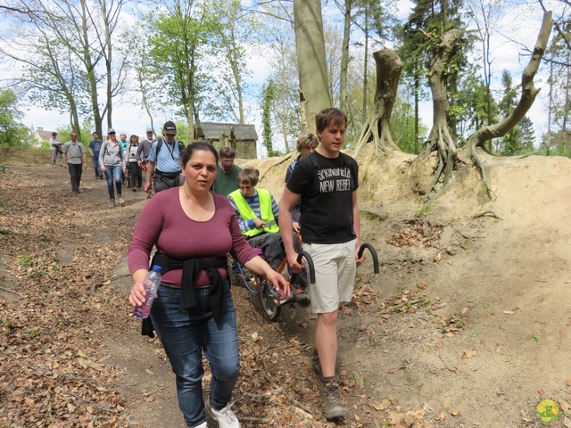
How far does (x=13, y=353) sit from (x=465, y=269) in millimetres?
4778

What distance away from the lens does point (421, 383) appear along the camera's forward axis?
10.7 feet

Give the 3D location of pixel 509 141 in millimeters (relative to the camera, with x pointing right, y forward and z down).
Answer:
(10654, 17469, -3452)

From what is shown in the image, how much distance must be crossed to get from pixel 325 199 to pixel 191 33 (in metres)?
27.3

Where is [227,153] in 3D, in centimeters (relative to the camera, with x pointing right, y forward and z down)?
(-85, 536, -88)

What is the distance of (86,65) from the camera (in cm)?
2597

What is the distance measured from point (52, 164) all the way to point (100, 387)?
76.4 ft

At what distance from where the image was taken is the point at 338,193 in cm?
303

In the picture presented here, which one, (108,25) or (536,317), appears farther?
(108,25)

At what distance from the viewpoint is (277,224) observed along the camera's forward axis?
4922 mm

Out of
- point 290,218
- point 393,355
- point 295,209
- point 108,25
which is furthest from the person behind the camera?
point 108,25

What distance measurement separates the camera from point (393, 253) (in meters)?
5.39

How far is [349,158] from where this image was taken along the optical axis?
3.18 m

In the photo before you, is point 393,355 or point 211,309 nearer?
point 211,309

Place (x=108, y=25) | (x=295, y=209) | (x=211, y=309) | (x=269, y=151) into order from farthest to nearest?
(x=269, y=151)
(x=108, y=25)
(x=295, y=209)
(x=211, y=309)

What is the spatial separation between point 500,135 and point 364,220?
258cm

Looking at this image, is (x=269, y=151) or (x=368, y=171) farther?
(x=269, y=151)

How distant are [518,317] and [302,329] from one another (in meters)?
2.29

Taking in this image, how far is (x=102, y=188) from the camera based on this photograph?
13.8 m

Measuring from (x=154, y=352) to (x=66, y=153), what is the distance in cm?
992

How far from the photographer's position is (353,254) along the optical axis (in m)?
3.16

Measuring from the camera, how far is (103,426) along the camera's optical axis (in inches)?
103

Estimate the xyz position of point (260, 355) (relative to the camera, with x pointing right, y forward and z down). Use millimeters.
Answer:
(-263, 3938, 1513)
